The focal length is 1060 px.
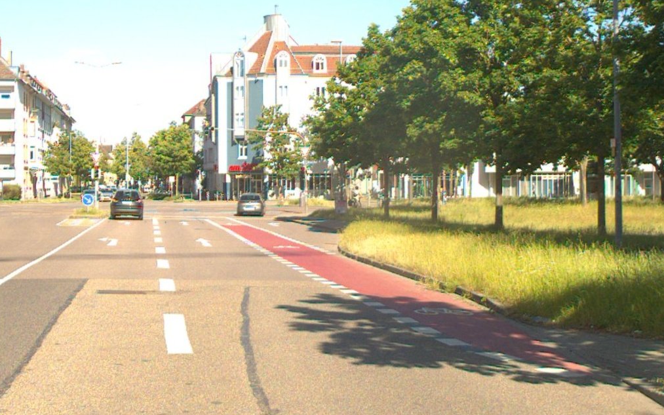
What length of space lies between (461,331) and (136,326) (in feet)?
12.3

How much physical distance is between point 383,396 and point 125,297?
7990 mm

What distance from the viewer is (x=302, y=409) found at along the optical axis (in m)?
7.59

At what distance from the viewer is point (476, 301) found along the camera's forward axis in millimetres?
15810

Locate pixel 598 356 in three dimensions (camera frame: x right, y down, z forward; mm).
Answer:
(2625, 1406, 10704)

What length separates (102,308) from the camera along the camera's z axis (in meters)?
14.0

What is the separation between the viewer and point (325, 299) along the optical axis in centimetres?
1557

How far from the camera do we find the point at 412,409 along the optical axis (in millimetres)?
7703

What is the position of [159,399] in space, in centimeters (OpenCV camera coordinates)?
(-128, 136, 781)

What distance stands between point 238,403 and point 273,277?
1235 centimetres

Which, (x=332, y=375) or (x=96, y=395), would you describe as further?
(x=332, y=375)

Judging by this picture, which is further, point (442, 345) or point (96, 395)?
point (442, 345)

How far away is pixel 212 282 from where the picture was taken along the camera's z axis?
60.1 ft

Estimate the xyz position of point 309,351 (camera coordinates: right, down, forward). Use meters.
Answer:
(-0.23, 1.37, 10.58)

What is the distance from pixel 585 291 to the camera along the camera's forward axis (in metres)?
13.6

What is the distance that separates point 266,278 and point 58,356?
9.63 metres

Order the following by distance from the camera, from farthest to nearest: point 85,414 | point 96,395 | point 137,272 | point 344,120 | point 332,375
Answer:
point 344,120 → point 137,272 → point 332,375 → point 96,395 → point 85,414

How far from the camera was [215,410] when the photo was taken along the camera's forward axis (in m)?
7.52

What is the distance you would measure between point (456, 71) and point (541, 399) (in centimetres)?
2794

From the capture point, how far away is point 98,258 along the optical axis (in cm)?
2453

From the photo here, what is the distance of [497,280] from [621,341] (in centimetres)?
480

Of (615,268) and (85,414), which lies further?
(615,268)

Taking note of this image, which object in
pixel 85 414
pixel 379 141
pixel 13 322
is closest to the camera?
pixel 85 414
